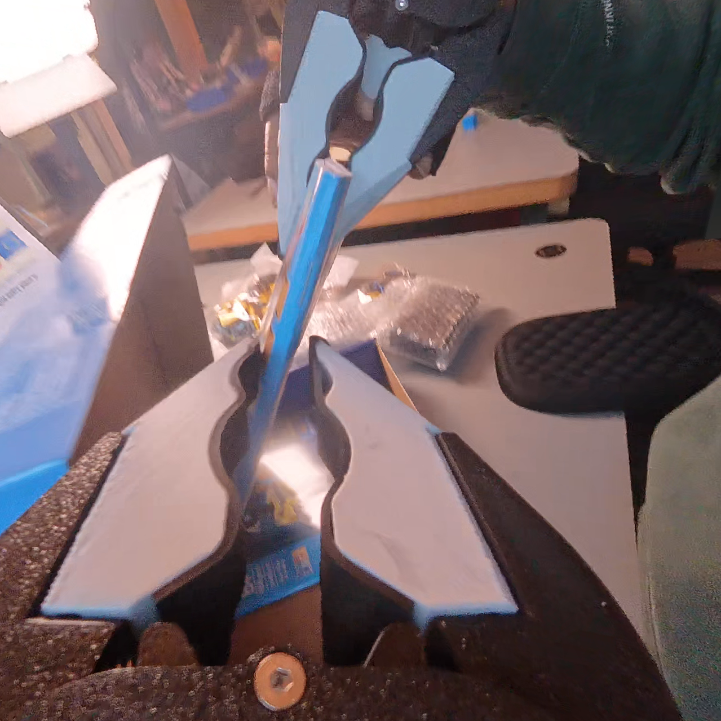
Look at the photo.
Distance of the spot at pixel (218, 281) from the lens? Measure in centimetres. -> 83.1 centimetres.
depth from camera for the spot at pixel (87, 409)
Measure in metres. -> Approximately 0.109 metres.
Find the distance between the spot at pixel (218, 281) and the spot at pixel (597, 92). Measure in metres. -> Estimated: 0.660 metres.
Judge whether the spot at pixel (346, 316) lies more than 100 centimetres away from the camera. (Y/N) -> N
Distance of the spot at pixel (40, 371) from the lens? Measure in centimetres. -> 13.1 centimetres, roughly.
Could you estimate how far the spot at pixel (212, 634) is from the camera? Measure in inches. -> Maybe 11.3 inches.
